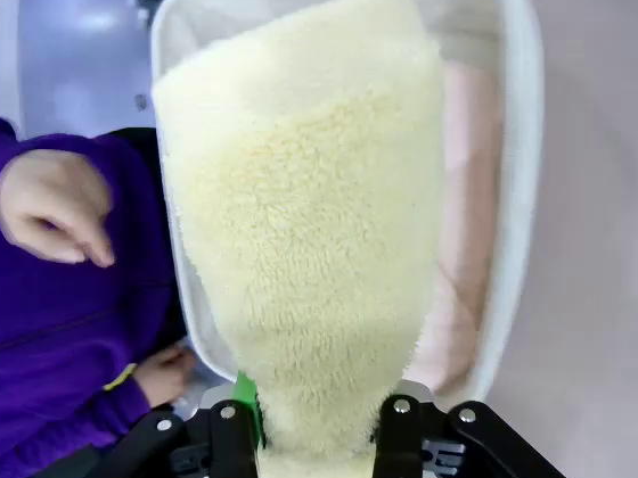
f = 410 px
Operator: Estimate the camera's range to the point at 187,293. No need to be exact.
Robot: The z-distance from the camera to the point at 187,293 is 12 inches.
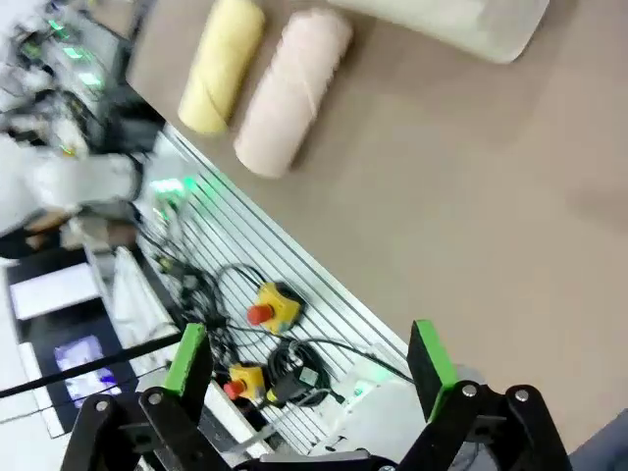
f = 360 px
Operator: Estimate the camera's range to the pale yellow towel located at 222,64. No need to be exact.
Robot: The z-distance from the camera to the pale yellow towel located at 222,64 is 18 inches.
